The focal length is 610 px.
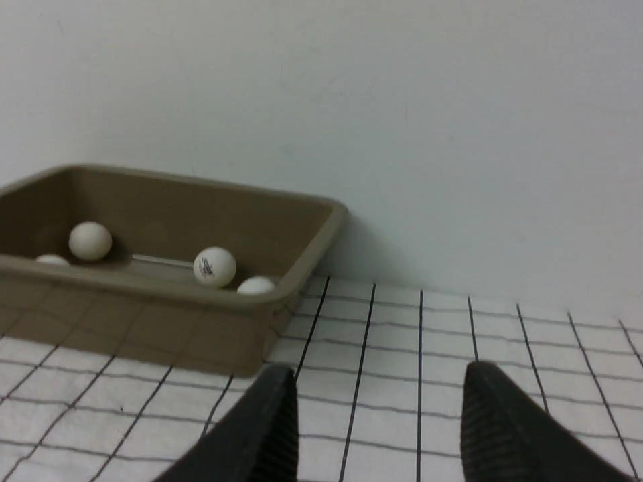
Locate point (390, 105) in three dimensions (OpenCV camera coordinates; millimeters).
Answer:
(64, -127, 565)

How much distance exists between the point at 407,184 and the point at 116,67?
307 millimetres

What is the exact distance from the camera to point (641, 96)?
51.0 centimetres

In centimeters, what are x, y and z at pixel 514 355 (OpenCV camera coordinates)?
(16.9, 10.1, 52.4)

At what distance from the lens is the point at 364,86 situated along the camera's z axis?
56.4 centimetres

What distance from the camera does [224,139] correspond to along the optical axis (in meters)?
0.619

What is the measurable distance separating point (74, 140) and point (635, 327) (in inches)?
23.67

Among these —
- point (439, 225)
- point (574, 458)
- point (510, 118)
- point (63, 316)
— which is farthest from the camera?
point (439, 225)

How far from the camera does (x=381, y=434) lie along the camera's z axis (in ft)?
1.392

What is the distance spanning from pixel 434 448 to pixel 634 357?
0.778 ft

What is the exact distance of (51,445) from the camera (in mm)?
405

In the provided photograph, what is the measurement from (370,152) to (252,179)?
0.126 metres

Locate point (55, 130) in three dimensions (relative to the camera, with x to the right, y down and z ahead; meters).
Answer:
(-0.277, -0.115, 0.660)

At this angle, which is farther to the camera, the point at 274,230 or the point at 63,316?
the point at 274,230

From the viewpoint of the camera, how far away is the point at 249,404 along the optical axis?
0.098m

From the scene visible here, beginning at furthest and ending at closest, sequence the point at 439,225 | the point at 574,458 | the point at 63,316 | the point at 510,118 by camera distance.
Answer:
the point at 439,225
the point at 510,118
the point at 63,316
the point at 574,458

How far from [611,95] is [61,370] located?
50.3cm

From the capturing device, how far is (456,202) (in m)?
0.586

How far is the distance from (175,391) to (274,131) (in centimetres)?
27.0

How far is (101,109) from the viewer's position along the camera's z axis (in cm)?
63.7

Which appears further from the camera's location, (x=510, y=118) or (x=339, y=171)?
(x=339, y=171)

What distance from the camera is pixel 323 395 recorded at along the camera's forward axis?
0.462m

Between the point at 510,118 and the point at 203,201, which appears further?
the point at 203,201
